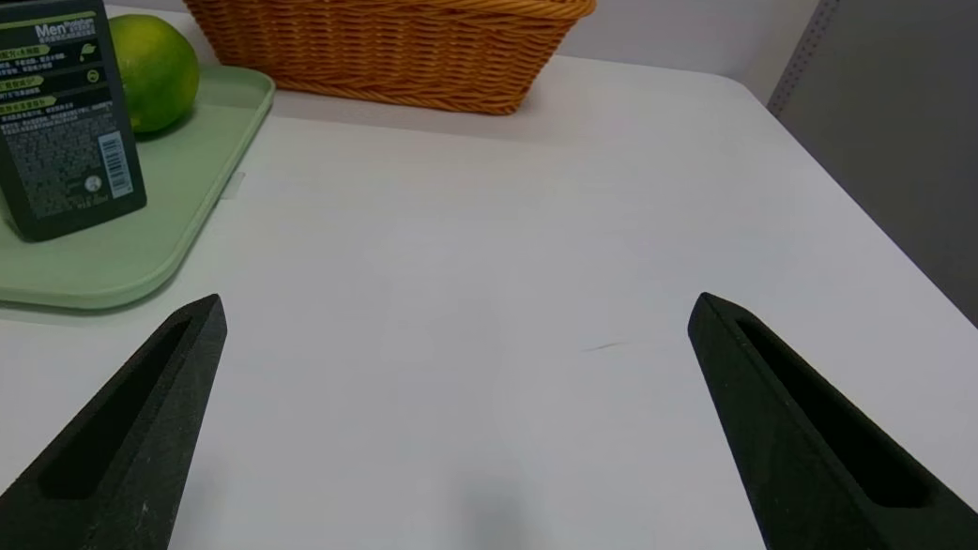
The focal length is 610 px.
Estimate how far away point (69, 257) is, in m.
0.28
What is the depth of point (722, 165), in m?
0.42
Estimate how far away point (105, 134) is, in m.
0.28
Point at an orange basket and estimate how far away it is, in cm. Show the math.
Position in the image: (441, 53)
Opposite edges: (219, 56), (549, 56)
Apparent size = 549 - 219 = 330 px
Actual size ≈ 23.5 cm
Depth = focal length · actual size / apparent size = 610 · 23.5 / 330 = 43.4 cm
